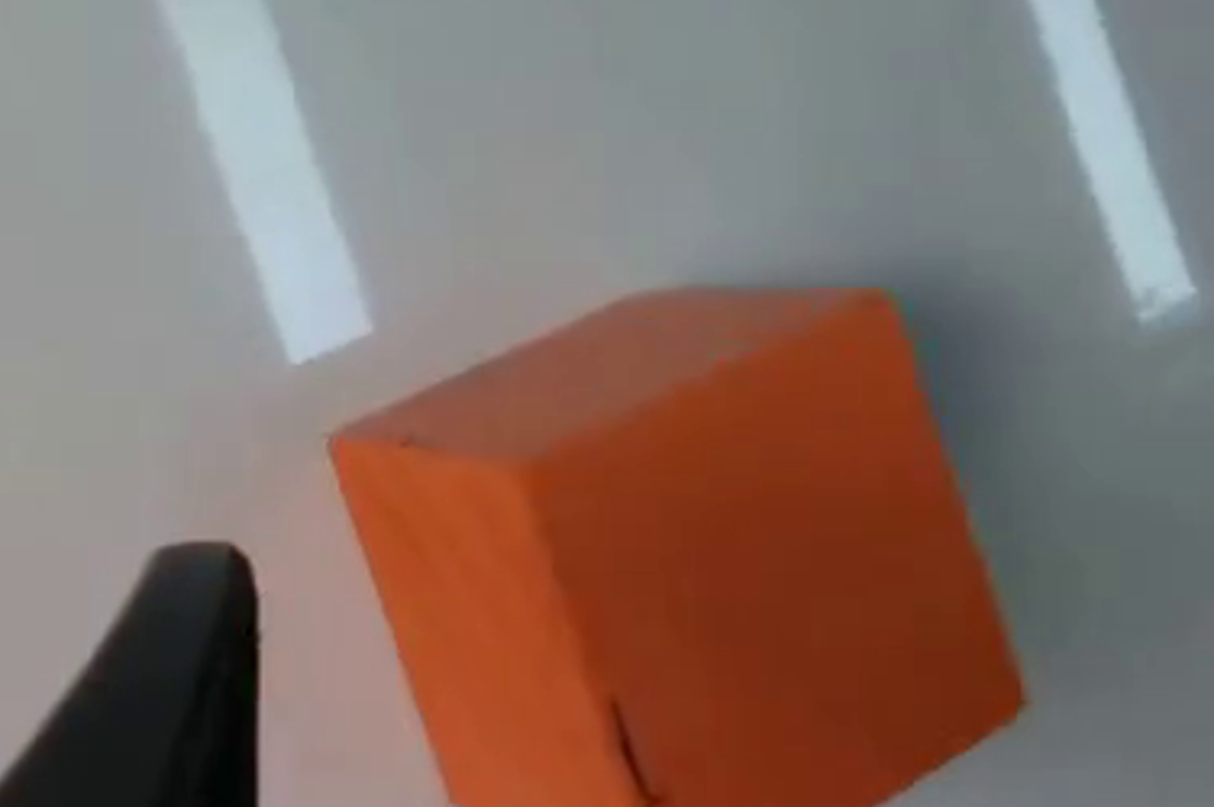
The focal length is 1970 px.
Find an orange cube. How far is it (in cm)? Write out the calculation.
Location: (673, 556)
Opposite edges: (412, 680), (955, 491)
Size in the image = sqrt((955 - 412)^2 + (680 - 491)^2) = 575 px
True size: about 6.5 cm
Distance = focal length * true size / size in the image = 1970 * 6.5 / 575 = 22.3 cm
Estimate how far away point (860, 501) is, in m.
0.214
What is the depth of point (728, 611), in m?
0.205
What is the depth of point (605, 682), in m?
0.198
